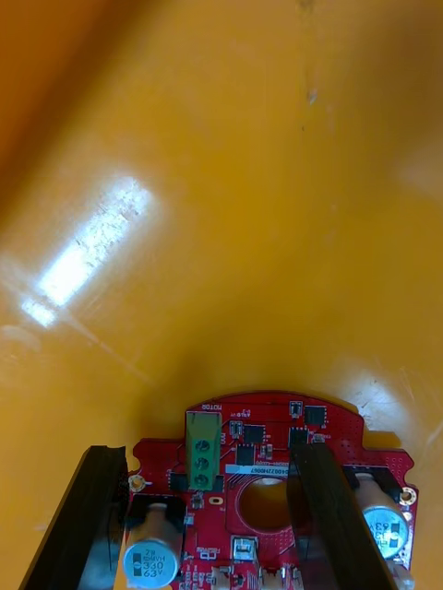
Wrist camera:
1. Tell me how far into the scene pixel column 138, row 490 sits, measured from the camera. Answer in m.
approx. 0.114 m
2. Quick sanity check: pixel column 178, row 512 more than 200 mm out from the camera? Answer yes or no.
no
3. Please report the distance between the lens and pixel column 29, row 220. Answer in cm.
approx. 9.9 cm
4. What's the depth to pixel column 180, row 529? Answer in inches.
approx. 4.2 in
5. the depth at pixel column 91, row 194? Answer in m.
approx. 0.096 m
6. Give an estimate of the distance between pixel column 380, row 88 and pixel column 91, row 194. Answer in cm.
approx. 7.7 cm
